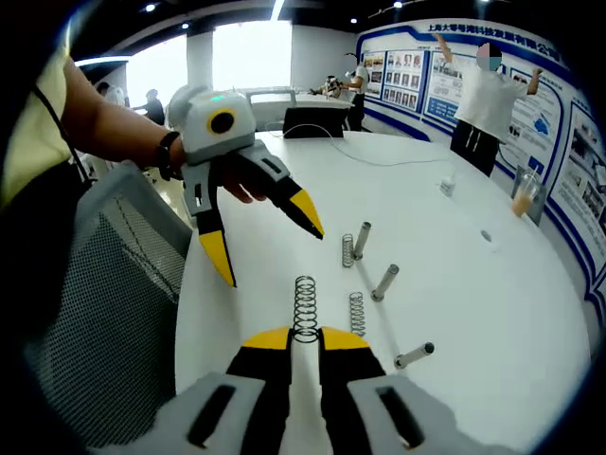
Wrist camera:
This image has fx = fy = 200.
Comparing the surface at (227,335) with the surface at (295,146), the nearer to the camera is the surface at (227,335).
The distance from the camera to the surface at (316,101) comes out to 1.84 m.
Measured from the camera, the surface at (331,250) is 0.28 m away.
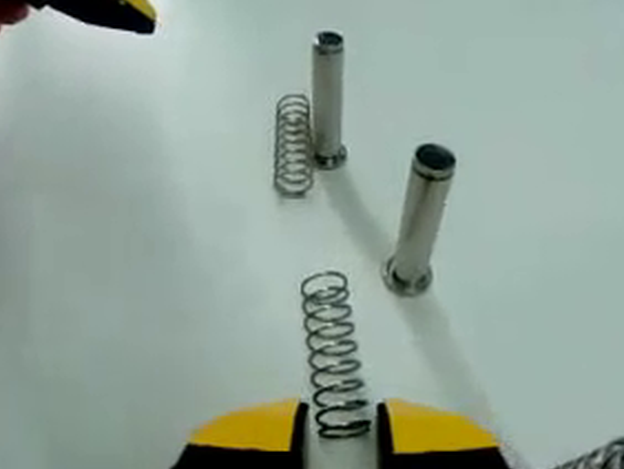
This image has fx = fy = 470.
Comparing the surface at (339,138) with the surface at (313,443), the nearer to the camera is the surface at (313,443).
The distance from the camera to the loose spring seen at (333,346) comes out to 0.15 m.
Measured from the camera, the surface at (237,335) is 0.15 m away.
